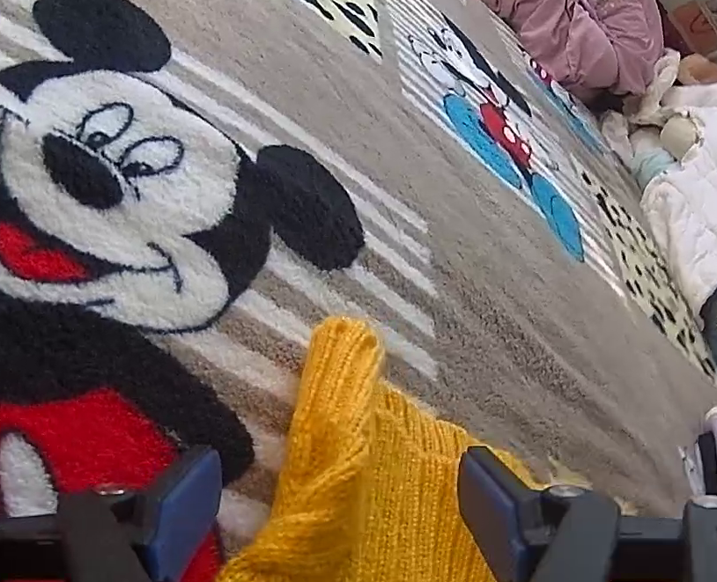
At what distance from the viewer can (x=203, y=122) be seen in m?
0.24

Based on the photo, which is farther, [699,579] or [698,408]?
[698,408]

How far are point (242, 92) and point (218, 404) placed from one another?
6.29 inches

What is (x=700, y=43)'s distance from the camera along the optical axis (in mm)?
1500

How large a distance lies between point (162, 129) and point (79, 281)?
8.3 cm

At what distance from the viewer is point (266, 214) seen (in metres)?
0.24

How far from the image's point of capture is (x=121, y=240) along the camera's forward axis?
180 mm

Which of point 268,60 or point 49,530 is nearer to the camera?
point 49,530

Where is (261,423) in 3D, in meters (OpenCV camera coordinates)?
(-0.027, 0.037, 0.180)

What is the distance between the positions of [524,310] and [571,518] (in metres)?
0.28

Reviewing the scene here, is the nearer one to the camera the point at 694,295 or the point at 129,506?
the point at 129,506

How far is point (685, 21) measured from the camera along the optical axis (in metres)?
1.47

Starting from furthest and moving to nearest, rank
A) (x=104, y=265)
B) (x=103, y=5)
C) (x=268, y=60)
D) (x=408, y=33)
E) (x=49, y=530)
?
(x=408, y=33) → (x=268, y=60) → (x=103, y=5) → (x=104, y=265) → (x=49, y=530)

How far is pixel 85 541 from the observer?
81 mm

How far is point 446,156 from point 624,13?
1026mm

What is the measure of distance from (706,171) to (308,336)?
1003mm

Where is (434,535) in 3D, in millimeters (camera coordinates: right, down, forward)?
(23, 73, 185)

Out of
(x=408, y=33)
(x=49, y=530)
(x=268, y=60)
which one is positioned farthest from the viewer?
(x=408, y=33)

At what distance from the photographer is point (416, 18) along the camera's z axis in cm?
62.3

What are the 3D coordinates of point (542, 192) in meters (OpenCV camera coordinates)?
(0.163, -0.088, 0.564)

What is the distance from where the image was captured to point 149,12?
0.27m

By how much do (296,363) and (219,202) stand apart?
0.06 meters

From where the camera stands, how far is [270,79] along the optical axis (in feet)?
1.01
